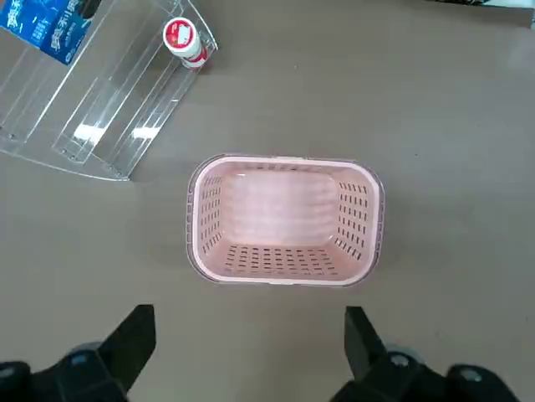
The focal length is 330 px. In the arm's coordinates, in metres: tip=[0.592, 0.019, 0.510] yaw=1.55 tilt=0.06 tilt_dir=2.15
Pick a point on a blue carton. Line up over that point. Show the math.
Blue carton: pixel (54, 25)
Where the gripper would land: (256, 207)
Offset right in the image ≈ -0.235 m
Offset up in the image ≈ 0.244 m
Image right, in the arm's axes = (cos(yaw), sin(yaw)) = (cos(1.55), sin(1.55)) = (0.021, 1.000)
Image up, in the arm's axes = (-sin(yaw), cos(yaw)) = (-1.000, 0.021)
Move = offset right × image right + offset up × image up = -0.235 × (0.021, 1.000) + 0.244 × (-1.000, 0.021) = (-0.249, -0.230) m
New position = tip + move = (0.592, 0.019) + (-0.249, -0.230) = (0.343, -0.211) m
Length of the move = √((-0.249)² + (-0.230)²) = 0.339 m
Lined up to begin with (within 0.02 m)? 0.339 ≥ 0.02, so no
